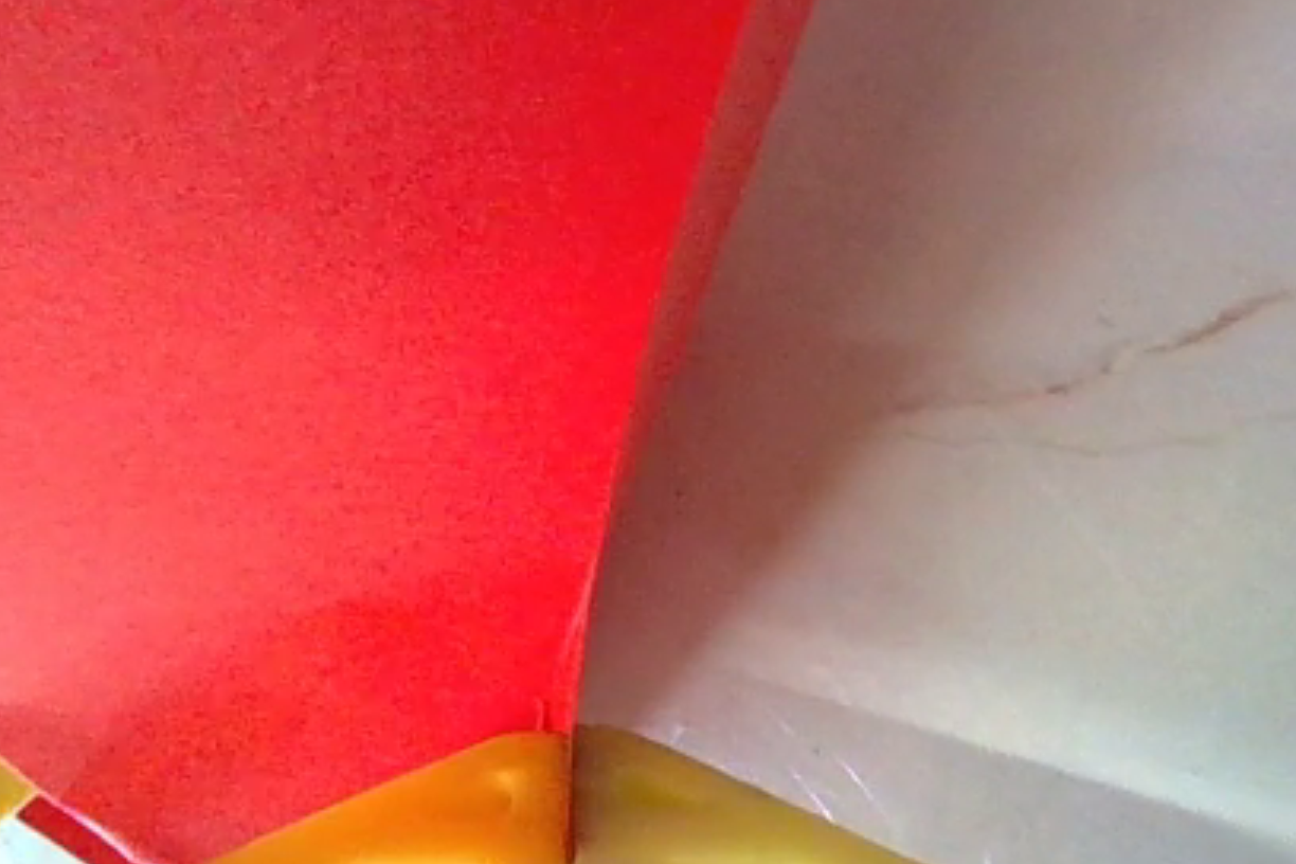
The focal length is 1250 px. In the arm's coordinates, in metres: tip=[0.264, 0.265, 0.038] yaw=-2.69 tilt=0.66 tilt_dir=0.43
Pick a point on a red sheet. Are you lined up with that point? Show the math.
Red sheet: at (344, 39)
Spot straight below the gripper: (750, 622)
Offset right in the image: about -0.014 m
Offset up in the image: about 0.056 m
Image right, in the arm's axes = (cos(yaw), sin(yaw)) = (cos(-2.69), sin(-2.69)) = (-0.900, -0.436)
Image up, in the arm's axes = (-sin(yaw), cos(yaw)) = (0.436, -0.900)
Move = offset right * image right + offset up * image up = -0.014 * (-0.900, -0.436) + 0.056 * (0.436, -0.900) = (0.037, -0.044) m
Target = tip + move = (0.264, 0.265) + (0.037, -0.044) = (0.301, 0.221) m
Distance to move = sqrt(0.037^2 + (-0.044)^2) = 0.057 m
Lined up (within 0.02 m)? 0.057 >= 0.02, so no
